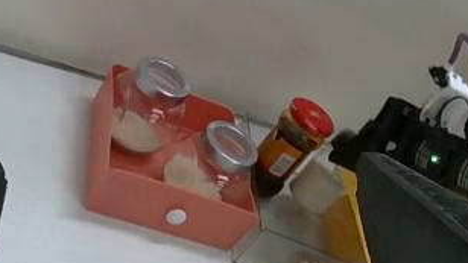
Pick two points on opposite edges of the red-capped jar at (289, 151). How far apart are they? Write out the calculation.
Real size ≈ 5.4 cm
Opposite edges: (270, 132), (301, 162)
Apparent size = √((301 - 270)² + (162 - 132)²) = 43 px
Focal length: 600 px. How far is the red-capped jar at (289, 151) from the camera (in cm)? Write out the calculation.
Depth = focal length · real size / apparent size = 600 · 5.4 / 43 = 75.3 cm
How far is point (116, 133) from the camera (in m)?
0.694
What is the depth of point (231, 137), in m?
0.677
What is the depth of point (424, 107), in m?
0.673
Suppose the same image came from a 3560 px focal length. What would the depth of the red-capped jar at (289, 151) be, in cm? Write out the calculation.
Depth = focal length · real size / apparent size = 3560 · 5.4 / 43 = 447.1 cm
